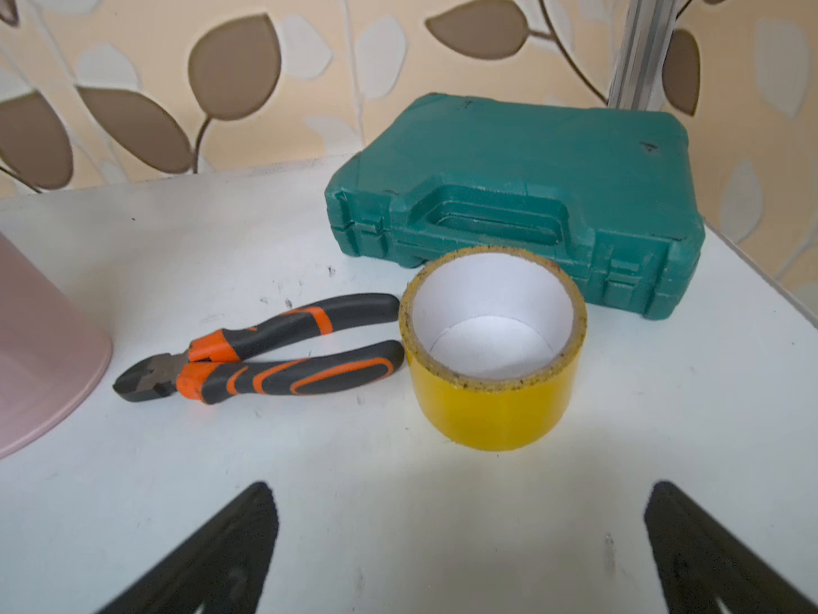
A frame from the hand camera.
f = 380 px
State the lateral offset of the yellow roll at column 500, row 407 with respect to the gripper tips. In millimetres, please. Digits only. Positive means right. +17
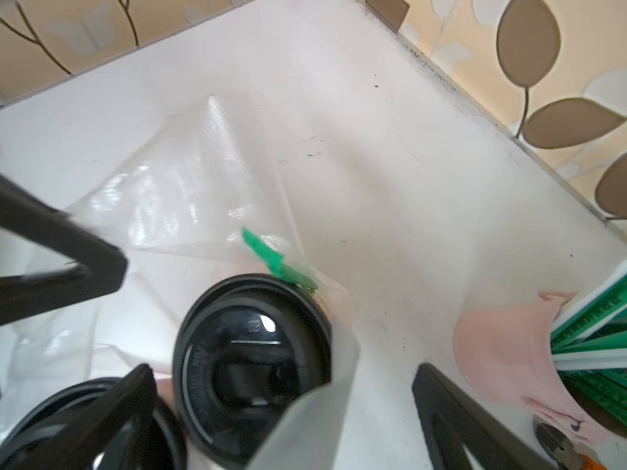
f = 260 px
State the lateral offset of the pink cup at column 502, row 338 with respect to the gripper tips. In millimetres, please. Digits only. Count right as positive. +196
